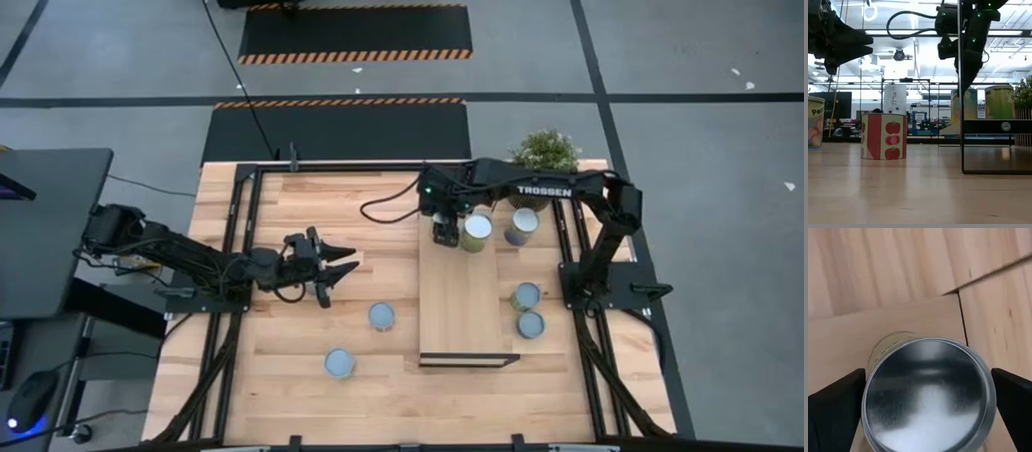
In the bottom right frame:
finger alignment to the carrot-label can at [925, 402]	left 3 mm, down 9 mm
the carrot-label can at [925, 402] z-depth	102 mm
